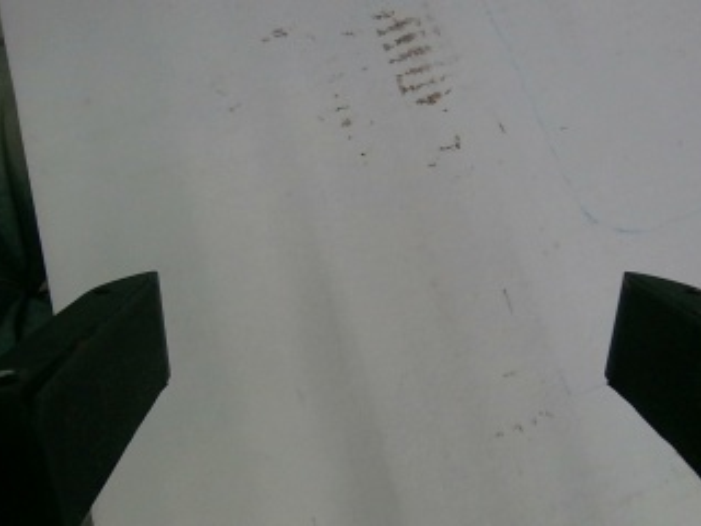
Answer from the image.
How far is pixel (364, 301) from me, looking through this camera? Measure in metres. 0.262 m
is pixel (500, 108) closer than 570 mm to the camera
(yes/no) yes
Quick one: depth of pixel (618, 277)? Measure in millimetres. 276 mm
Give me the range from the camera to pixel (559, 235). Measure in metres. 0.279 m
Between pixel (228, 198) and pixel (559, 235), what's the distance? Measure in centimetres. 19.3 cm
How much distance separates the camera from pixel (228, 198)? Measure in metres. 0.270 m
